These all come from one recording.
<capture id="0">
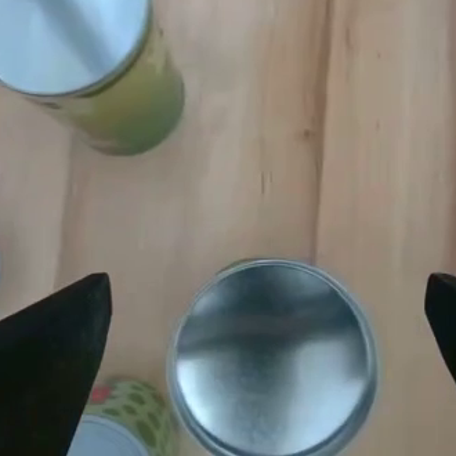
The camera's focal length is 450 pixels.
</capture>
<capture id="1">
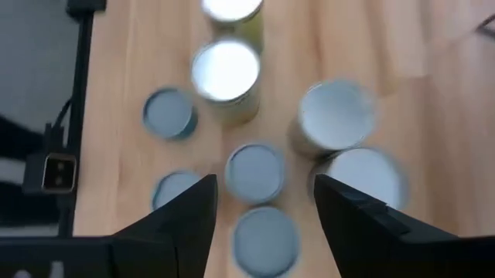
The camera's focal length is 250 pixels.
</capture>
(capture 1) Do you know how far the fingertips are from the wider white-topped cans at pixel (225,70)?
16.1 centimetres

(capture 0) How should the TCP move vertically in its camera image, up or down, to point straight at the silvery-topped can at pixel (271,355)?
Down

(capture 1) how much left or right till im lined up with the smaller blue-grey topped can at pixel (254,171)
Left by 0.2 centimetres

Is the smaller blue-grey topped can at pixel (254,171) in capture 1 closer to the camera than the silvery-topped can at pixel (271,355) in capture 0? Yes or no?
No

